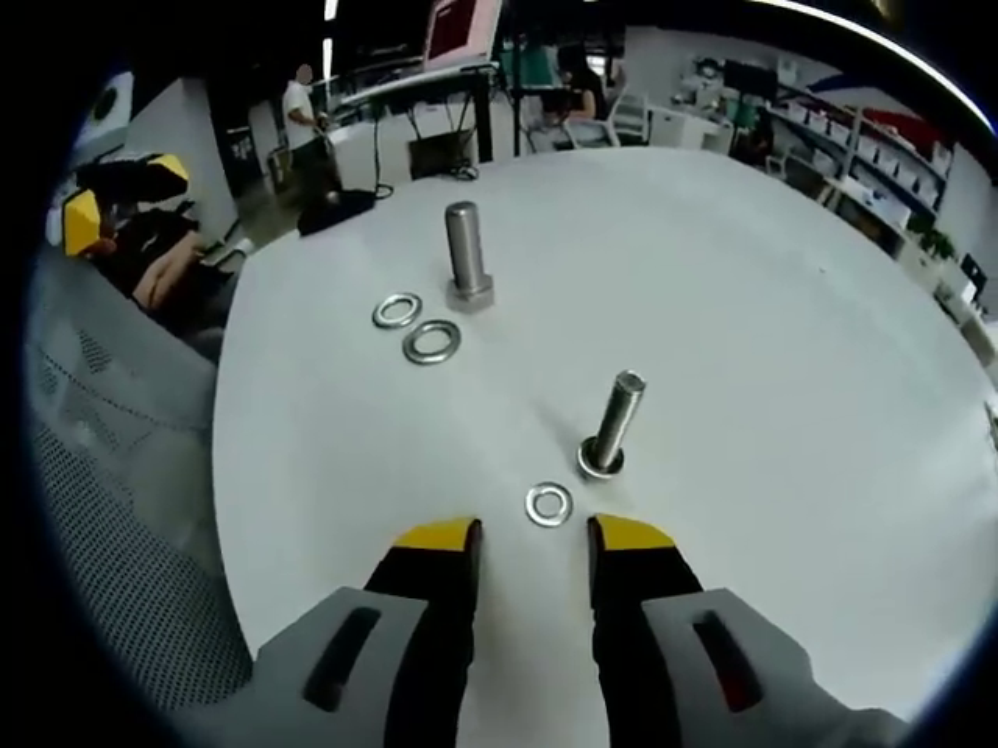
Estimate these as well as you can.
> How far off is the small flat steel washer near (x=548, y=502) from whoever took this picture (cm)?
13.0
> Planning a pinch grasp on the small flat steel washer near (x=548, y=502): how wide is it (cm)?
2.0
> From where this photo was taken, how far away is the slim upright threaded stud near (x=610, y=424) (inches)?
4.2
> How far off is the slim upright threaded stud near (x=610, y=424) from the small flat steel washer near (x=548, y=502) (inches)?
1.9
